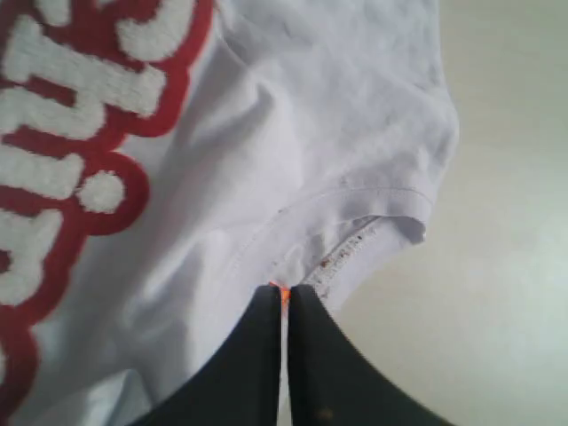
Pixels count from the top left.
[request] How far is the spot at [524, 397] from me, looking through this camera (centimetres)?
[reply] The depth is 25.0 cm.
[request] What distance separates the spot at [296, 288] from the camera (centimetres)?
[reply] About 11.3 cm.
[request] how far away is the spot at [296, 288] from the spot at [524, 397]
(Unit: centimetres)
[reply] About 21.1 cm.
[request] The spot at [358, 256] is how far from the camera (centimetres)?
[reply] Estimated at 22.5 cm.
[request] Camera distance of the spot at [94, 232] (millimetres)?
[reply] Around 184 mm.
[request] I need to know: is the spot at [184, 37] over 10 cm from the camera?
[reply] Yes
